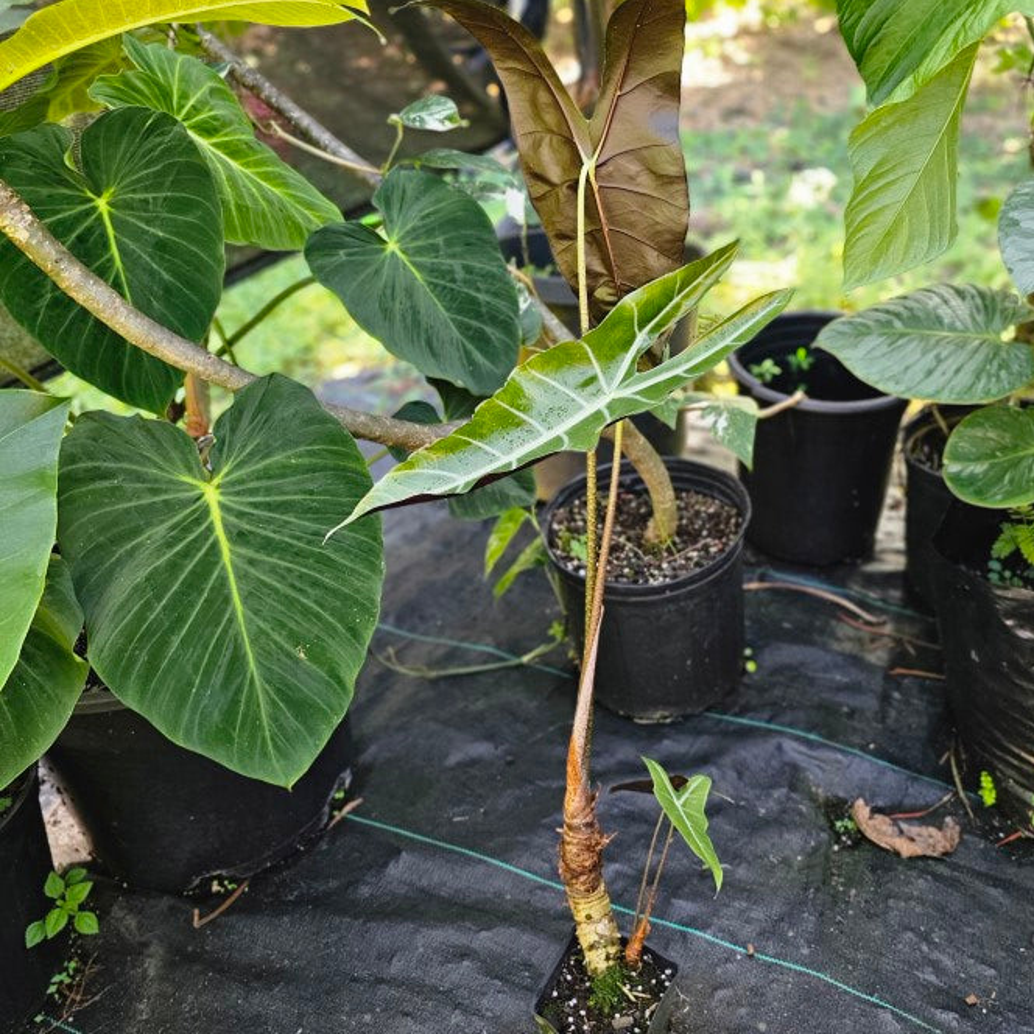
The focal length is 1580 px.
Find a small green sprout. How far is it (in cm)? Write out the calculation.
Position in the image: (64, 908)
Edges: (35, 946), (86, 871)
Apparent span = √((86 - 35)² + (946 - 871)²) = 91 px
Real span ≈ 8.1 cm
Depth = focal length × real span / apparent span = 1580 × 8.1 / 91 = 140.6 cm
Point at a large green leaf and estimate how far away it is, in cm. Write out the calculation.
Position in the image: (581, 388)
Edges: (354, 516), (790, 291)
Apparent span = √((790 - 354)² + (516 - 291)²) = 491 px
Real span ≈ 32.5 cm
Depth = focal length × real span / apparent span = 1580 × 32.5 / 491 = 104.6 cm
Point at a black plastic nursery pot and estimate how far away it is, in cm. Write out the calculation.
Position in the image: (181, 801)
Edges: (56, 776), (321, 829)
Apparent span = √((321 - 56)² + (829 - 776)²) = 270 px
Real span ≈ 24.6 cm
Depth = focal length × real span / apparent span = 1580 × 24.6 / 270 = 144.0 cm
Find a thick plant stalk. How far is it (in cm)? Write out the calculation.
Position in the image: (576, 779)
Edges: (590, 975), (618, 424)
Apparent span = √((618 - 590)² + (975 - 424)²) = 552 px
Real span ≈ 41.3 cm
Depth = focal length × real span / apparent span = 1580 × 41.3 / 552 = 118.2 cm
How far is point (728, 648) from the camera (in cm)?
159.8
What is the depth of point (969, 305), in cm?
148.0
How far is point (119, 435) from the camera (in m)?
1.254
